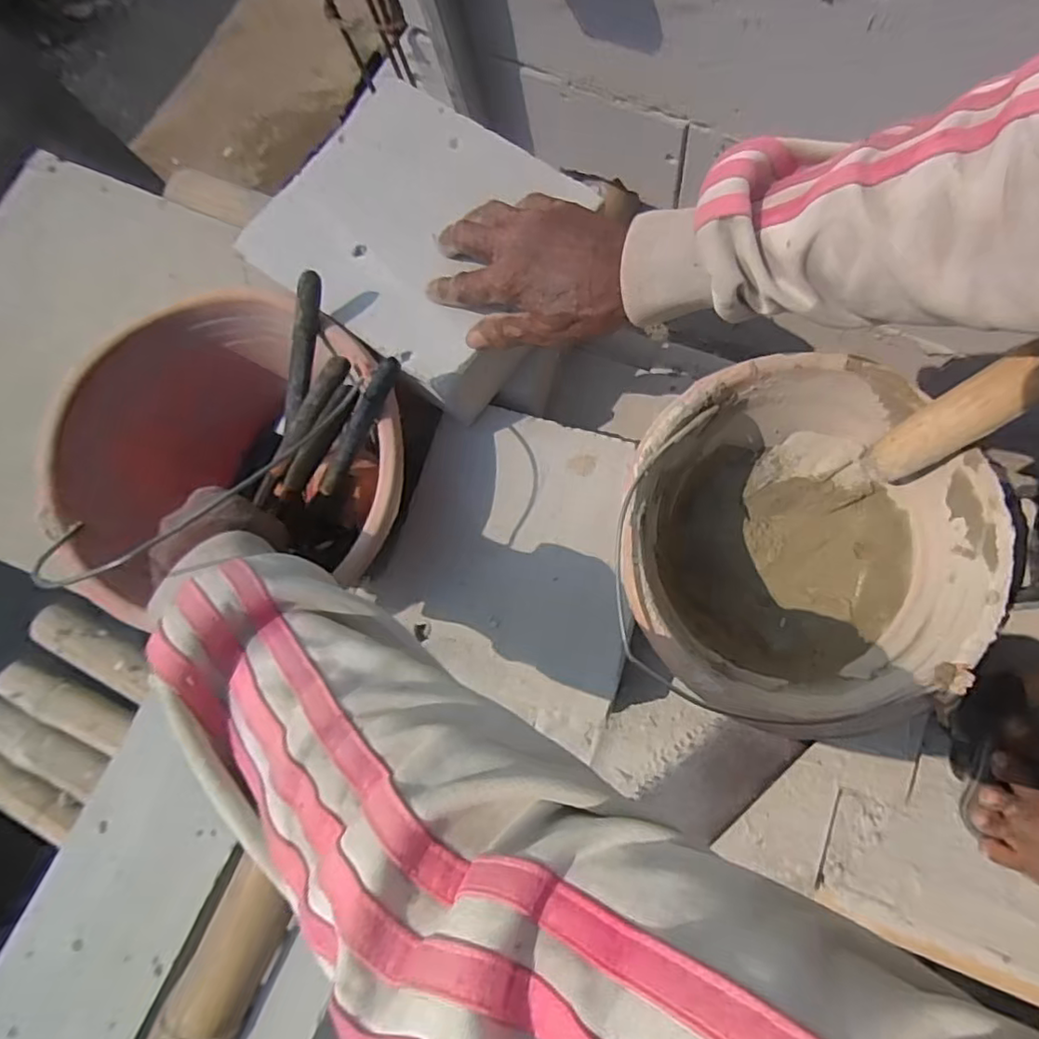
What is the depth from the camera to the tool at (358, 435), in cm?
43.0
